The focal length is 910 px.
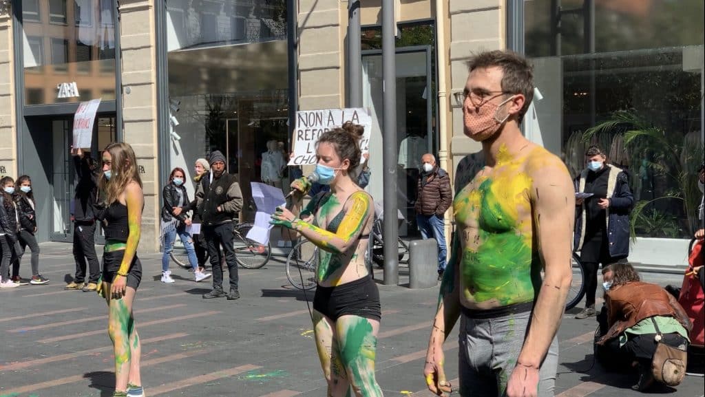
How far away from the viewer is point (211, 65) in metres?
17.4

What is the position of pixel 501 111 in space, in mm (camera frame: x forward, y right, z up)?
(3154, 516, 300)

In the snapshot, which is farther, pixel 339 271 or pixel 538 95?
pixel 538 95

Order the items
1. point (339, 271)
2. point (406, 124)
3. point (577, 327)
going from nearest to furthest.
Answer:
1. point (339, 271)
2. point (577, 327)
3. point (406, 124)

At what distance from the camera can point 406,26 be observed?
14.6 metres

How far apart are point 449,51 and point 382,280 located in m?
3.81

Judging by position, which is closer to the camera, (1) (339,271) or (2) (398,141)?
(1) (339,271)

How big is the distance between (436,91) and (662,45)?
11.3ft

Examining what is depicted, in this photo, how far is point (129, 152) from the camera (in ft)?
20.8

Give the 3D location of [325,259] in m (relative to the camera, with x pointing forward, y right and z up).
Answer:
(4.76, -0.14, -0.32)

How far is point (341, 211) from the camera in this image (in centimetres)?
475

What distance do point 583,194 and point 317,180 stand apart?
5.24m

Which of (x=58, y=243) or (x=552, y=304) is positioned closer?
(x=552, y=304)

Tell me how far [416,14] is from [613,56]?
10.6 feet

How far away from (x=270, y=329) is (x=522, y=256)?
6255mm

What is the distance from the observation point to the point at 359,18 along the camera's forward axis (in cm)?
1236

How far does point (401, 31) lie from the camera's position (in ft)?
48.0

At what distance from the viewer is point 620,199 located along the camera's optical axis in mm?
9320

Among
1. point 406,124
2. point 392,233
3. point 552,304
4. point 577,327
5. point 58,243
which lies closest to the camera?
point 552,304

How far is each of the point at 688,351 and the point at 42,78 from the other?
54.8 ft

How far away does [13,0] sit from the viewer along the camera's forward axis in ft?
67.3

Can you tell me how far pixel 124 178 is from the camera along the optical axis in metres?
6.28

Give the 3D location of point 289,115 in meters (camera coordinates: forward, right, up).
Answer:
(15.98, -1.10, 1.46)
